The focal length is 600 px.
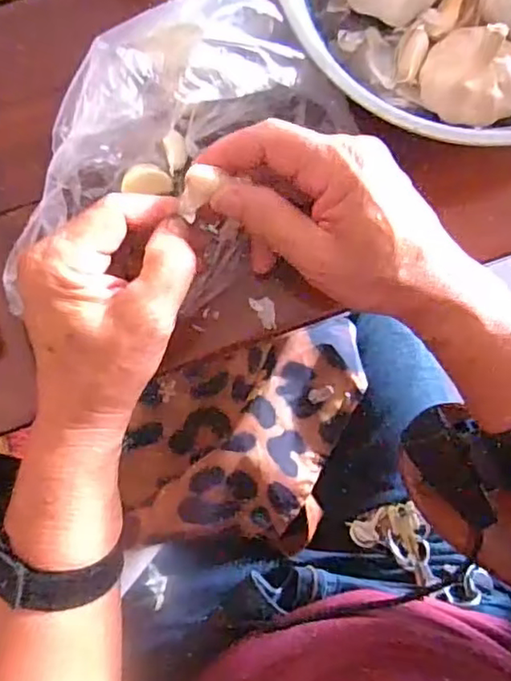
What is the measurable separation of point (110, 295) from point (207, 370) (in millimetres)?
296

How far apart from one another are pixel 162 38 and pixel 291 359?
0.280 meters

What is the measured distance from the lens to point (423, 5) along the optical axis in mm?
354

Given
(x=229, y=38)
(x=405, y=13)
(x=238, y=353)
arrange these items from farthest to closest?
(x=238, y=353) > (x=405, y=13) > (x=229, y=38)

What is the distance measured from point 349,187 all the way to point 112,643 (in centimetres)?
28.3

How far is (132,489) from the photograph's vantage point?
0.575m

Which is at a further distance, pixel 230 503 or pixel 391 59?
pixel 230 503

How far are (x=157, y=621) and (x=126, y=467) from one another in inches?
5.57

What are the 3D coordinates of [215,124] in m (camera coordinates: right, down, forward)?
(-0.023, -0.128, 0.358)

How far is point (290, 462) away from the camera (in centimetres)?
51.3

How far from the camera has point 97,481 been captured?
0.324 metres

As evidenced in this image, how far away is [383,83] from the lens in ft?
1.227

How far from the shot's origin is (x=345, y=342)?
51.8cm

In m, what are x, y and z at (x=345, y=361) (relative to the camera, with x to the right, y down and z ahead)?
(0.077, 0.018, 0.515)

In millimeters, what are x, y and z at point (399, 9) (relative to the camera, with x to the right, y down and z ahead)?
(85, -195, 353)

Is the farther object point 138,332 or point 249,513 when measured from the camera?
point 249,513

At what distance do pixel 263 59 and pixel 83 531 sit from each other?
26.3 cm

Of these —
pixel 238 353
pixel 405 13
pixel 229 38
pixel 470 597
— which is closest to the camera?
pixel 229 38

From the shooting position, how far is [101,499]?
329 mm

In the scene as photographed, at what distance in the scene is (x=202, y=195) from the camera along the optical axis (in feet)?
1.021

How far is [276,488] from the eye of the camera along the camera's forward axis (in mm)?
506

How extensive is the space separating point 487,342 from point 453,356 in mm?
20

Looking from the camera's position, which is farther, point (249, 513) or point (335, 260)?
point (249, 513)
